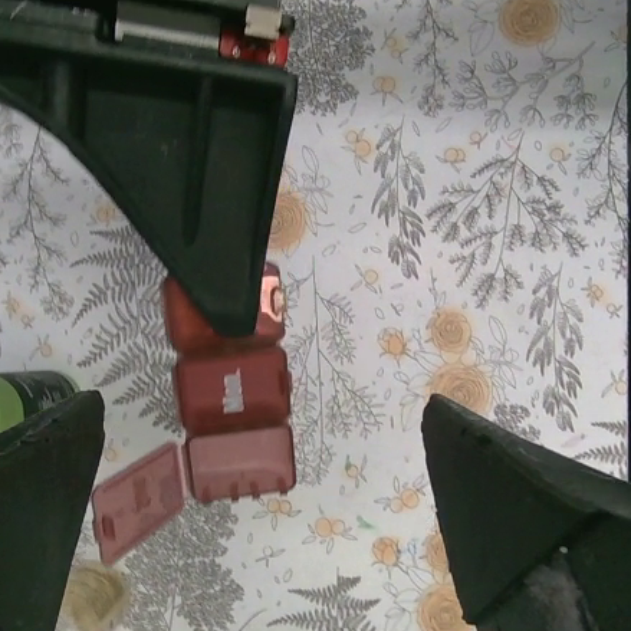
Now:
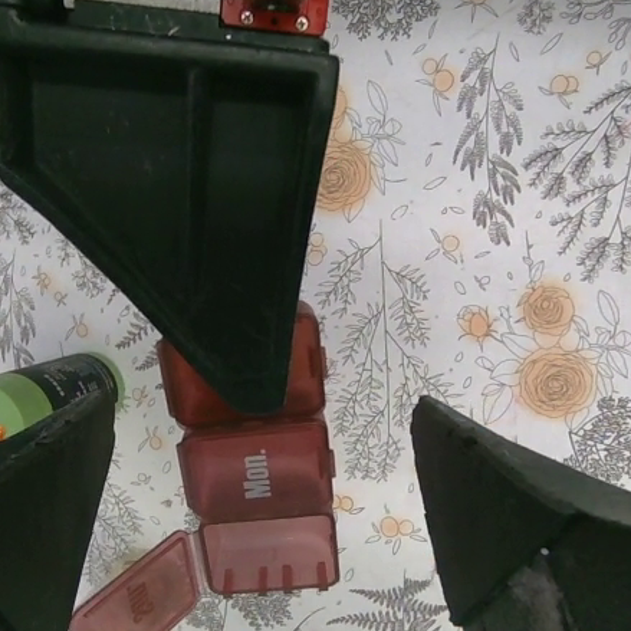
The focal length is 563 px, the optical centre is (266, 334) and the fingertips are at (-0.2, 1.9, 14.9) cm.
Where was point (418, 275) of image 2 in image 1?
[345, 302]
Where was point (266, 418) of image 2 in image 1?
[241, 346]
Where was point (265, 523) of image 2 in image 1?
[237, 437]
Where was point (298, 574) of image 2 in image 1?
[262, 486]
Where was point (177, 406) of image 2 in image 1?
[174, 337]
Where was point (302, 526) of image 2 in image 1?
[266, 442]
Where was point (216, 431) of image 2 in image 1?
[202, 357]
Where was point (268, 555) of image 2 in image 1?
[237, 475]
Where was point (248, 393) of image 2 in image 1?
[228, 318]
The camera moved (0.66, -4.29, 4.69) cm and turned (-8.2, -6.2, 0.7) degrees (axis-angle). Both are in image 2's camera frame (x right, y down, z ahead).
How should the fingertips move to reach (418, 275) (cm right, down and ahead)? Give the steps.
In image 1: (345, 302)
Lens distortion: small
With the camera's turn undone = (345, 302) rotated by (8.2, 6.2, -0.7) degrees = (410, 217)
Parallax in y = 217 − 275 = -58 px
Pixels from centre = 217 − 334 = -117 px
Depth = (focal length × move down − pixels from centre × move ahead) / parallax = (563 × (-4.29) − (-117) × 4.69) / (-58) = (-2415.27 − (-548.73)) / (-58) = -1866.54 / (-58) = 32.2 cm
Right of the camera = (x − centre x) × depth / focal length = (418 − 266) × 32.2 / 563 = 8.7 cm
Down from the camera = (y − centre y) × depth / focal length = (275 − 334) × 32.2 / 563 = -3.4 cm
Offset = (right, down, depth) − fingertips = (8.7, -3.4, 32.2) − (-0.2, 1.9, 14.9) = (8.9, -5.3, 17.3) cm
Between the fingers? no
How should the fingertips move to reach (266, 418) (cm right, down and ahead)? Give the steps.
In image 1: (241, 346)
Lens distortion: small
With the camera's turn undone = (241, 346) rotated by (8.2, 6.2, -0.7) degrees = (302, 265)
Parallax in y = 265 − 418 = -153 px
Pixels from centre = 265 − 334 = -69 px
Depth = (focal length × move down − pixels from centre × move ahead) / parallax = (563 × (-4.29) − (-69) × 4.69) / (-153) = (-2415.27 − (-323.61)) / (-153) = -2091.66 / (-153) = 13.7 cm
Right of the camera = (x − centre x) × depth / focal length = (266 − 266) × 13.7 / 563 = 0.0 cm
Down from the camera = (y − centre y) × depth / focal length = (418 − 334) × 13.7 / 563 = 2.0 cm
Offset = (right, down, depth) − fingertips = (0.0, 2.0, 13.7) − (-0.2, 1.9, 14.9) = (0.2, 0.1, -1.2) cm
Between the fingers? yes
